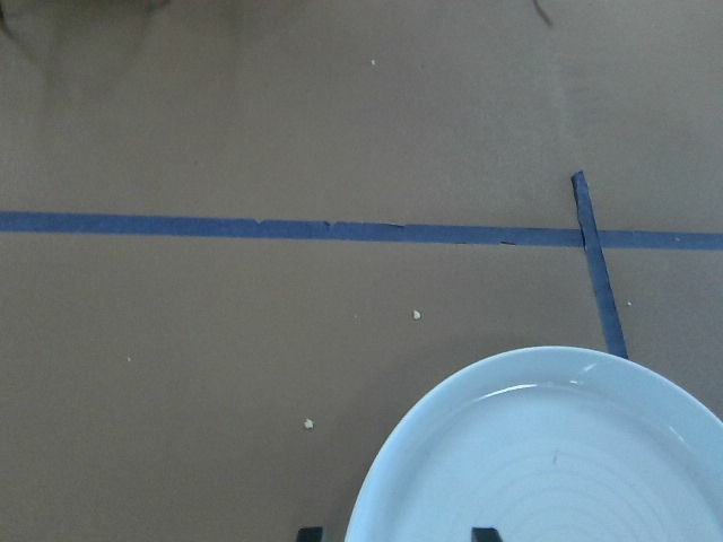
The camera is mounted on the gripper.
- pixel <694, 294> vs pixel <382, 472> nearer: Pixel <382, 472>
- camera range to pixel <608, 453>: 225 millimeters
- pixel <599, 260> z distance from camera: 267 millimeters
- shallower of pixel <232, 479> and pixel <373, 147>: Pixel <232, 479>
- pixel <373, 147> / pixel <382, 472> distance: 156 millimeters
- direct distance pixel <232, 479>–pixel <181, 486>: 18 millimeters
- pixel <181, 486> range from camera: 196 millimeters
